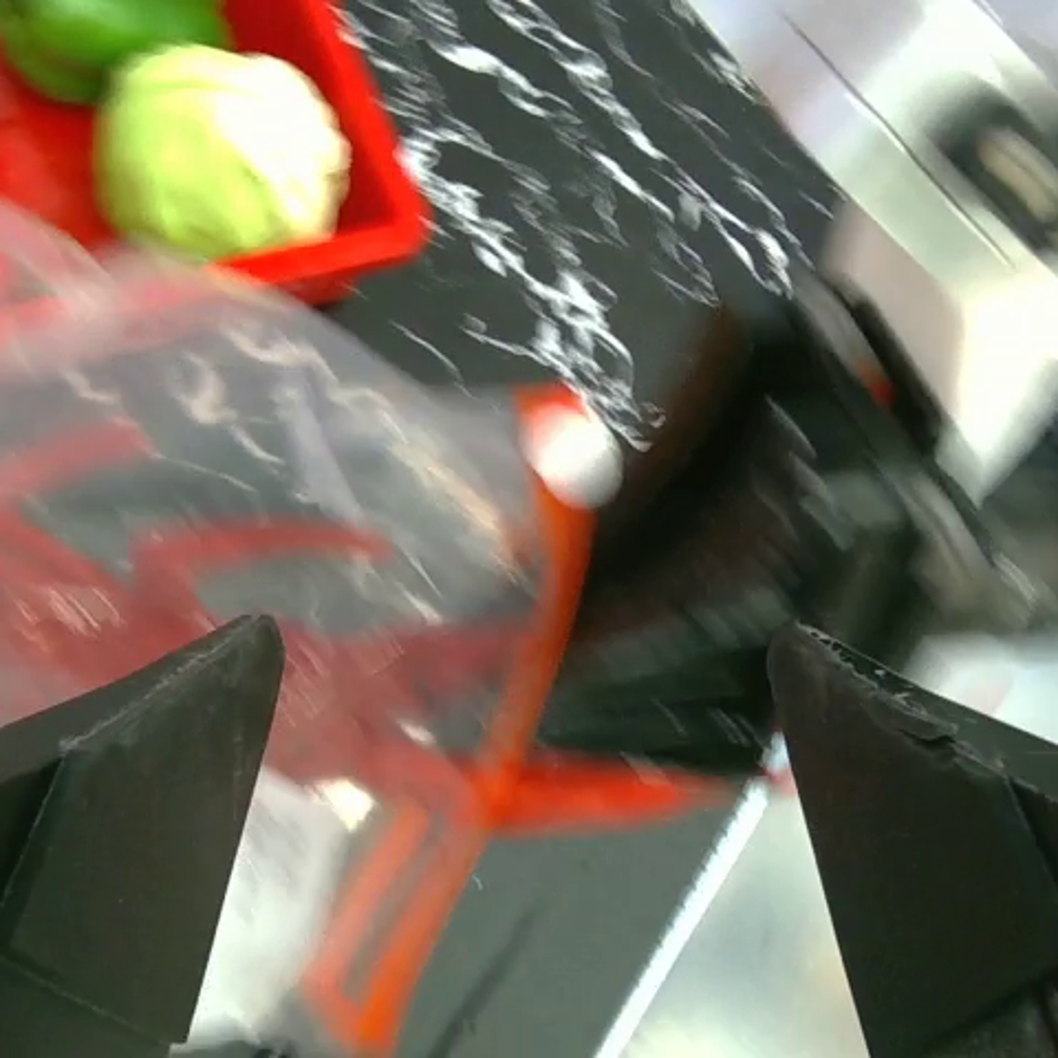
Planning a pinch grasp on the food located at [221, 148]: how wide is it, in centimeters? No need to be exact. 10 cm
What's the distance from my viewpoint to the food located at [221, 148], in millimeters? 322 mm
